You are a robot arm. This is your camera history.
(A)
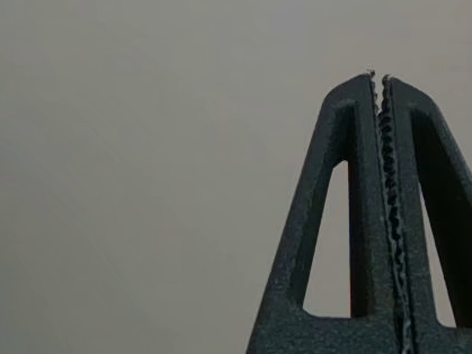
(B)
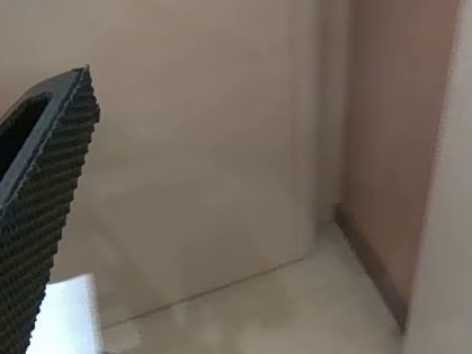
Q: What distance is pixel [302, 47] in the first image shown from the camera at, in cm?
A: 50.8
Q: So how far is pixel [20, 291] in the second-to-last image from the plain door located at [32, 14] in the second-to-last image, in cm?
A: 30.4
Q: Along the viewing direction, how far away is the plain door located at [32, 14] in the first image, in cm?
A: 51.8
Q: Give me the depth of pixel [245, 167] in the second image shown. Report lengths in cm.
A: 103.0
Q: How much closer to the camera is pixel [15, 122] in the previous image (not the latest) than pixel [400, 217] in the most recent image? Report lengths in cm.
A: 40.3
